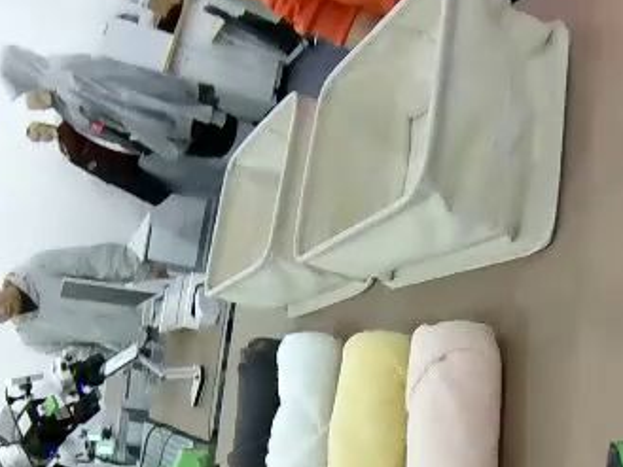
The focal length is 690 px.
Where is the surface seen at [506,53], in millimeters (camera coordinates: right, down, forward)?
(158, -152, 546)

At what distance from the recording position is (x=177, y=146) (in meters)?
2.799

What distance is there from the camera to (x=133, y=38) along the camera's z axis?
4412 mm

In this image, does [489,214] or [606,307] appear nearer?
[606,307]

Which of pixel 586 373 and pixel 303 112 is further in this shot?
pixel 303 112

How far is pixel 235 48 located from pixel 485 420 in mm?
4270

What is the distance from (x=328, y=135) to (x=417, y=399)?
1.166ft

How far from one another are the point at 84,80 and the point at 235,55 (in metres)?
2.033

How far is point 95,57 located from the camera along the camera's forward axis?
2.612 metres

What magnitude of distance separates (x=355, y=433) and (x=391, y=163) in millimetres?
313

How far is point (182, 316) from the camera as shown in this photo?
8.206 ft

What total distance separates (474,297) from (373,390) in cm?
12.7

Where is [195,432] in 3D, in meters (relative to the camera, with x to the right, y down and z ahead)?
(-0.395, 0.646, 2.197)

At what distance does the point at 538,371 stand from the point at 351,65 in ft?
1.297

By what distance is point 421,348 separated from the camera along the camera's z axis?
0.538m

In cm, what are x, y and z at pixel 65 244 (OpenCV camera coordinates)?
(-176.4, 5.9, 472.4)

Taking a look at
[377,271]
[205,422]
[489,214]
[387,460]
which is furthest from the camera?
[205,422]

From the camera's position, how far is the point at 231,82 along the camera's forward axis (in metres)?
4.429

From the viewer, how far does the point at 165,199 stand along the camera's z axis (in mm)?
4837

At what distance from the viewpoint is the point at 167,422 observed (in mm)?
2607

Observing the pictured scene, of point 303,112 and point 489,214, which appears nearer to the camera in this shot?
point 489,214

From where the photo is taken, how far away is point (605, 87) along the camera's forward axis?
0.506 meters

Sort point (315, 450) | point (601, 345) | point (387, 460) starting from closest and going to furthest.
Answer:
1. point (601, 345)
2. point (387, 460)
3. point (315, 450)
